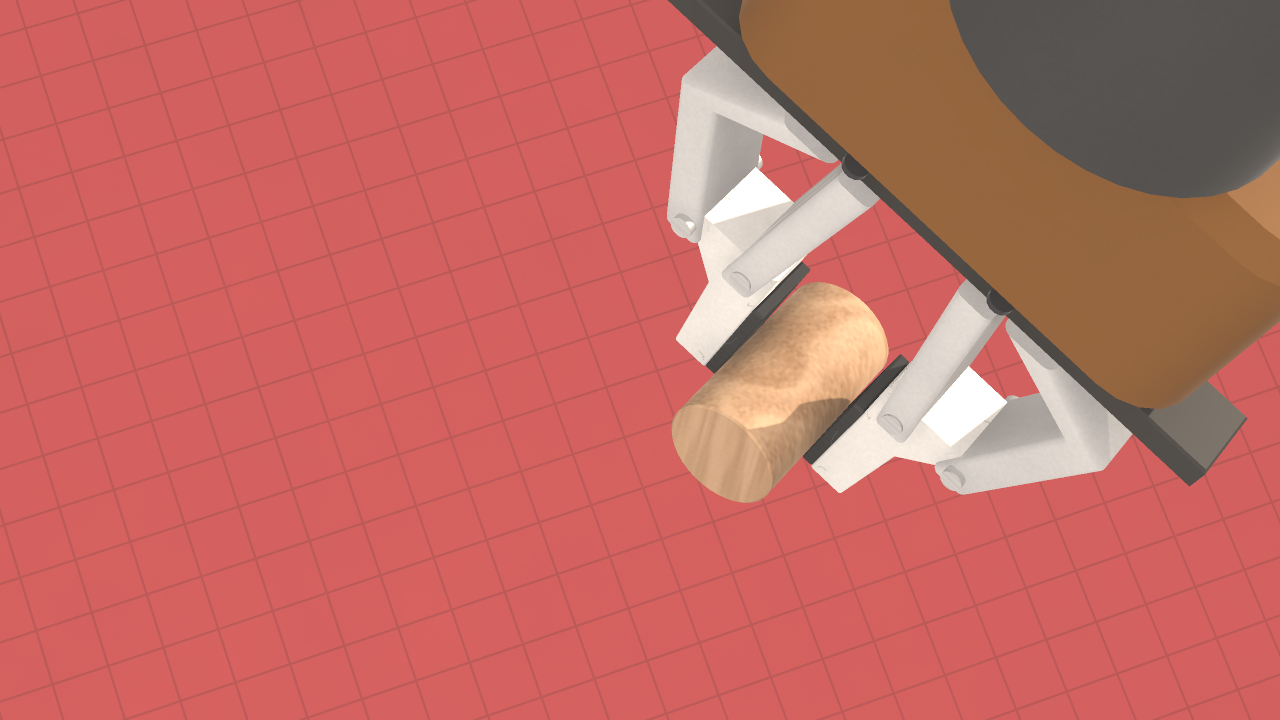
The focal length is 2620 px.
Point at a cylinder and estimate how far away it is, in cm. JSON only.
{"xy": [780, 392], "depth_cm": 50.2}
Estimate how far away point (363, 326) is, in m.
1.46
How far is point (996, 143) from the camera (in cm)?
42.2
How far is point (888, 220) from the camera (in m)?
1.50
